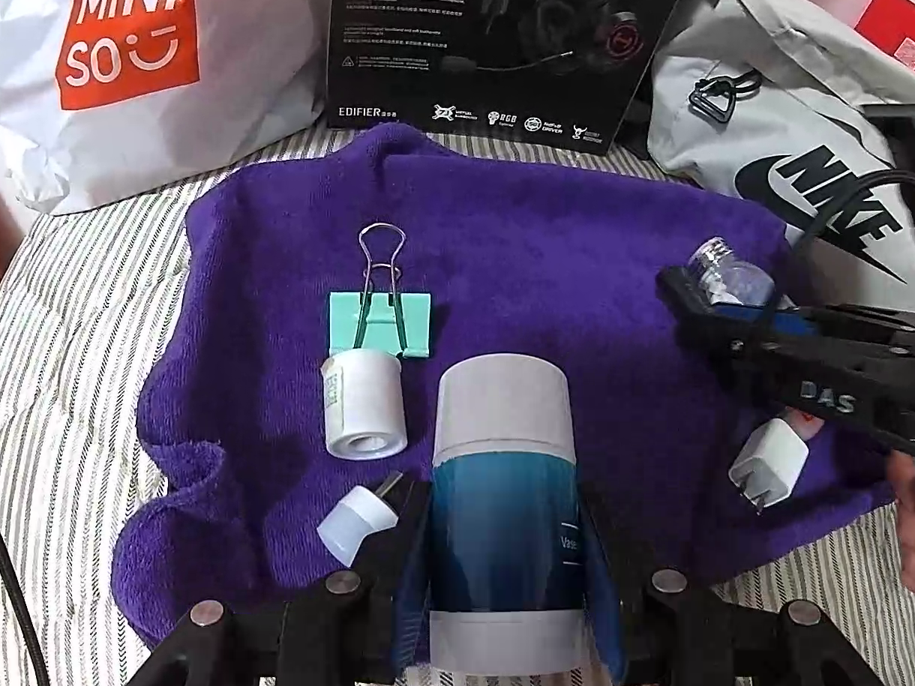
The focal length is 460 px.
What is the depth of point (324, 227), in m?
0.199
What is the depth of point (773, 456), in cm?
17.5
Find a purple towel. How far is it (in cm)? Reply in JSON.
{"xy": [549, 247], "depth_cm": 24.0}
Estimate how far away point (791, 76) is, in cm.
22.6
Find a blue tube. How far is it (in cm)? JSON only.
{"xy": [502, 517], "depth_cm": 9.4}
